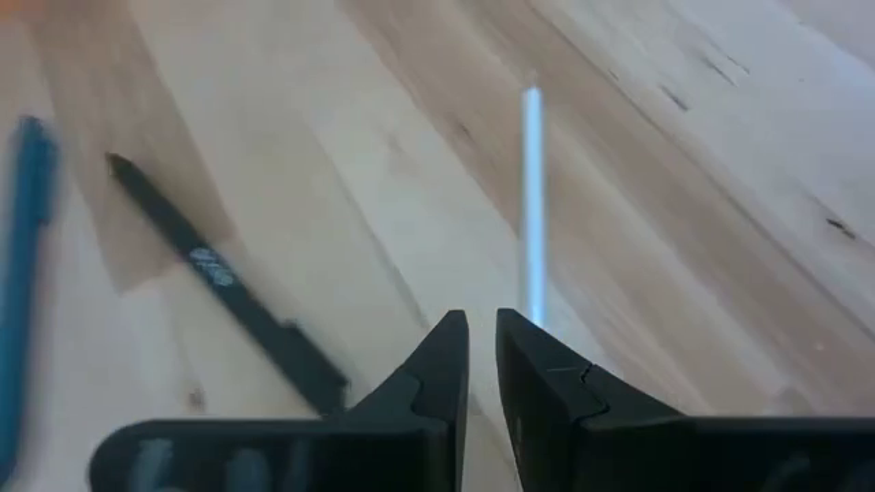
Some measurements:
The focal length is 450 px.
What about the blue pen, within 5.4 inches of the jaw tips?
no
